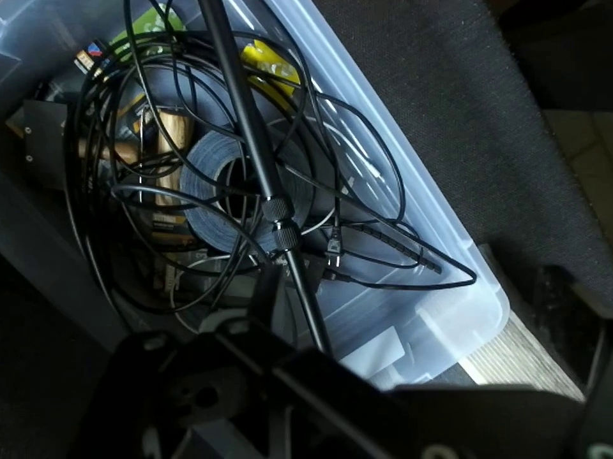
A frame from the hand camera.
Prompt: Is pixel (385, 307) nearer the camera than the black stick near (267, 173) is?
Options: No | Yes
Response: No

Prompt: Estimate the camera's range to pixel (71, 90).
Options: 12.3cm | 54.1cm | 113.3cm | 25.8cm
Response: 54.1cm

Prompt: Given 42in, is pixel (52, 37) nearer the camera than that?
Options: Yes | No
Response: Yes

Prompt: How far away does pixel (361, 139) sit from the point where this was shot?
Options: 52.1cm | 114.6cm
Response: 52.1cm

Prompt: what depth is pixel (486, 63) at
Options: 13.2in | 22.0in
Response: 22.0in

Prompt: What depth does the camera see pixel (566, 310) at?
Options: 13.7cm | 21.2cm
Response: 13.7cm

